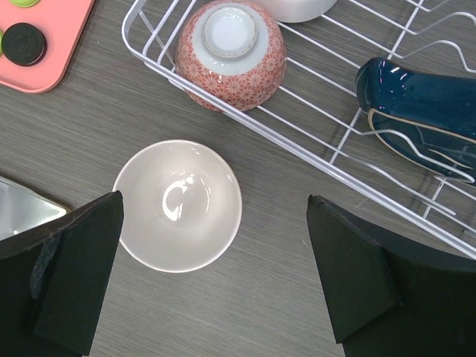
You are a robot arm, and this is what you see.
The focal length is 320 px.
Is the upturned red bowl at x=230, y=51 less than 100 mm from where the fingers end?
no
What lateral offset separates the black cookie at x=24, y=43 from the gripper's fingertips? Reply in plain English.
To be in line with the black cookie at x=24, y=43, the fingertips should slide 212 mm left.
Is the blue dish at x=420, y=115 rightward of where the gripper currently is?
yes
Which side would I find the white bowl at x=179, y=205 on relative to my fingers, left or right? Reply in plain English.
Horizontally, the white bowl at x=179, y=205 is offset from the gripper to the left.
